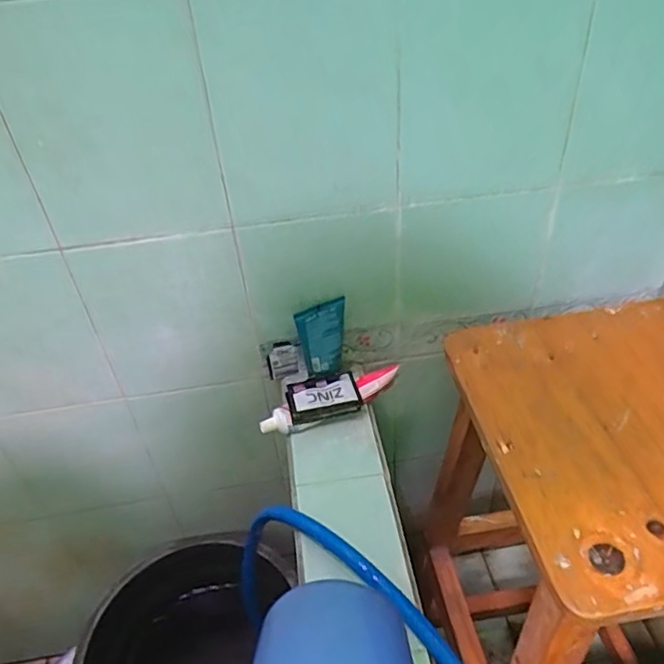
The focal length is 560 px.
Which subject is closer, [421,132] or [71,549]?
[421,132]

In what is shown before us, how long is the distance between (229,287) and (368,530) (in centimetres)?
34.3

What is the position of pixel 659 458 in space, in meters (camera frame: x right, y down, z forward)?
(0.262, 0.101, 0.449)

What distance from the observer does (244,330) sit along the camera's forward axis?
772mm

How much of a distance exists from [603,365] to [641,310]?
107 millimetres

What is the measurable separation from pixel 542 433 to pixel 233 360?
0.463m

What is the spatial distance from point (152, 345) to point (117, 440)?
0.667 feet

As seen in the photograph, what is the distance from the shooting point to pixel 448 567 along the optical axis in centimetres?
76.0

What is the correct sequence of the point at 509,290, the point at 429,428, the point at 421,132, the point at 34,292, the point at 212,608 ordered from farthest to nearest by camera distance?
the point at 212,608 > the point at 429,428 > the point at 509,290 > the point at 34,292 > the point at 421,132

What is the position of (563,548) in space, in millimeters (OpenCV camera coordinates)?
(164, 153, 396)

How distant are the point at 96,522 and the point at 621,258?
964 millimetres

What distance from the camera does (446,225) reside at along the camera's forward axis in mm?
702

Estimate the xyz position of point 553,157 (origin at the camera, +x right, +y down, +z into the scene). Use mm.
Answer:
(266, -210, 674)

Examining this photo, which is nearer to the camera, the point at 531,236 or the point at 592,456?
the point at 592,456

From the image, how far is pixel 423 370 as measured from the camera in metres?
0.858

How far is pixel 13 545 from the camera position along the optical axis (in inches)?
40.27

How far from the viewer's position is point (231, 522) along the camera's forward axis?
41.60 inches

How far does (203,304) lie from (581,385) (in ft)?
1.539

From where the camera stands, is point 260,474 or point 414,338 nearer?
point 414,338

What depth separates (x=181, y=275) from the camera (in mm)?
709

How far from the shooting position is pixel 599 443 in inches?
18.16

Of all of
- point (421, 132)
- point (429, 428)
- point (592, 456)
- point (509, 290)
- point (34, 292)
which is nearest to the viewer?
point (592, 456)

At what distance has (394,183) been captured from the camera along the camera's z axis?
654 mm
